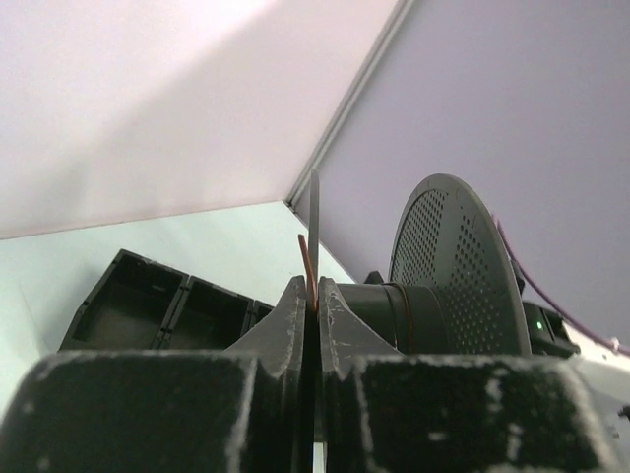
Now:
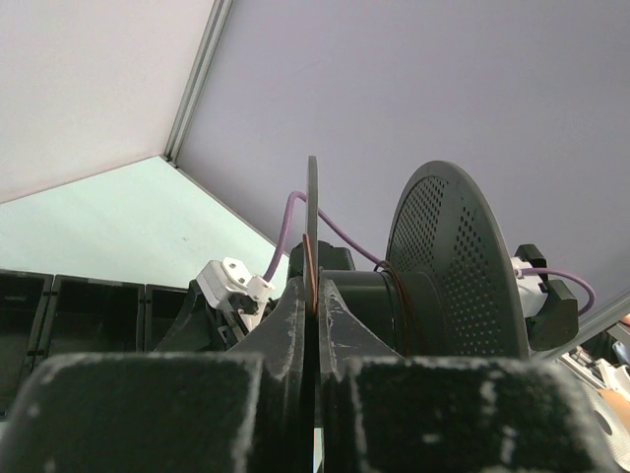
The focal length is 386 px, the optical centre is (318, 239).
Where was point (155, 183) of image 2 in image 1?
[274, 222]
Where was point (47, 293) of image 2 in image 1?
[182, 287]
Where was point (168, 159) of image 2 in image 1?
[289, 205]
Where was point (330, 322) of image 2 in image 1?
on the gripper
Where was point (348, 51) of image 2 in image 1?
[465, 126]
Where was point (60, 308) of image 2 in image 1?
[186, 305]
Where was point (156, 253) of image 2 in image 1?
[265, 279]
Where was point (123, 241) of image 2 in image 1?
[241, 264]
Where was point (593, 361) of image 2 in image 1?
out of view
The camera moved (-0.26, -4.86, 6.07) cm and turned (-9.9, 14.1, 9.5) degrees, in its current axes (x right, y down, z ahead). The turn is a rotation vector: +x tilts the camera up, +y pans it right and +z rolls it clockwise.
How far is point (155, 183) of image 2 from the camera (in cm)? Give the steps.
Match in image 1: (274, 222)
Lens distortion: small
With the camera's turn undone = (274, 222) rotated by (9.9, -14.1, -9.5) degrees = (163, 167)
Parallax in y = 167 - 183 = -16 px
Pixels from centre = 167 - 239 = -72 px
Depth = (focal length · move down - pixels from centre · move ahead) / parallax = (386 · (-4.86) - (-72) · 6.07) / (-16) = (-1875.96 - (-437.04)) / (-16) = -1438.92 / (-16) = 89.9 cm
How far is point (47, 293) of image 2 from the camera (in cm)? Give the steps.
Match in image 1: (182, 287)
Lens distortion: small
With the camera's turn undone = (182, 287) rotated by (9.9, -14.1, -9.5) degrees = (71, 255)
Parallax in y = 255 - 293 = -38 px
Pixels from centre = 255 - 239 = 16 px
Depth = (focal length · move down - pixels from centre · move ahead) / parallax = (386 · (-4.86) - 16 · 6.07) / (-38) = (-1875.96 - 97.12) / (-38) = -1973.08 / (-38) = 51.9 cm
